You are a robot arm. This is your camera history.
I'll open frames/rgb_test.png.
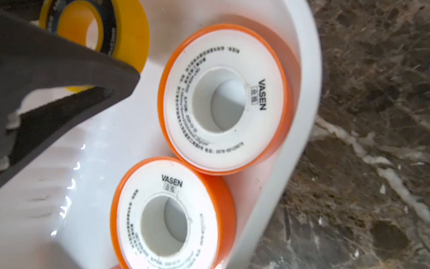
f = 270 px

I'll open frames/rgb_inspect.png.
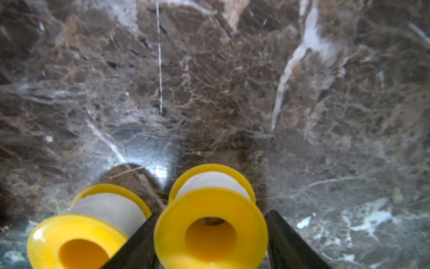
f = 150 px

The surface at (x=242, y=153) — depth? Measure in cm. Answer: roughly 9.2 centimetres
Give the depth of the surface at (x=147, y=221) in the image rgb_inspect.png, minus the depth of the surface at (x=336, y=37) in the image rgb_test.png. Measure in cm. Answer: -5.6 centimetres
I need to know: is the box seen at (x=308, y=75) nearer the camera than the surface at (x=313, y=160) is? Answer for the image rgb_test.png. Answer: yes
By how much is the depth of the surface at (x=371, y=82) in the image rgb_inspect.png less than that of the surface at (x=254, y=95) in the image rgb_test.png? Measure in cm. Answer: 4.8 centimetres
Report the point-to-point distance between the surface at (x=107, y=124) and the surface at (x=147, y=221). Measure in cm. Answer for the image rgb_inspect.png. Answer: roughly 5.7 centimetres
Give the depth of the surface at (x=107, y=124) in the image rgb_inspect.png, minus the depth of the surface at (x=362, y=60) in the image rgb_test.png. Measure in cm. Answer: -4.5 centimetres
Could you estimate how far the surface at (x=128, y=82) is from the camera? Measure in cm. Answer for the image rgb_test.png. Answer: roughly 13.4 centimetres
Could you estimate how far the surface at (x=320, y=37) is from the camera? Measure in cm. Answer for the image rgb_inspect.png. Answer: roughly 7.6 centimetres
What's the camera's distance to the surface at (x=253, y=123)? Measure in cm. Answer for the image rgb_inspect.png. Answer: roughly 8.7 centimetres
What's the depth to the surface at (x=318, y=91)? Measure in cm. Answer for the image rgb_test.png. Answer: roughly 7.8 centimetres
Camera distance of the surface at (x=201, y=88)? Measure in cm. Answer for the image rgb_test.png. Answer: roughly 14.4 centimetres
